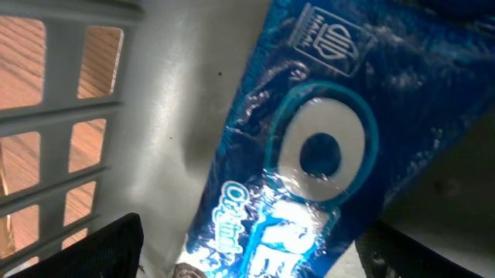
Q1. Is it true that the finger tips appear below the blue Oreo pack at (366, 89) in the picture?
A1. Yes.

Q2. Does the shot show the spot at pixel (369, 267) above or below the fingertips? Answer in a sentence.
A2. In the shot, the spot at pixel (369, 267) is below the fingertips.

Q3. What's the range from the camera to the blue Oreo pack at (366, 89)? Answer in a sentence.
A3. The depth is 2.2 inches.

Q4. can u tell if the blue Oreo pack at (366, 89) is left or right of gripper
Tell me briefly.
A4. Right, as far as I can tell.

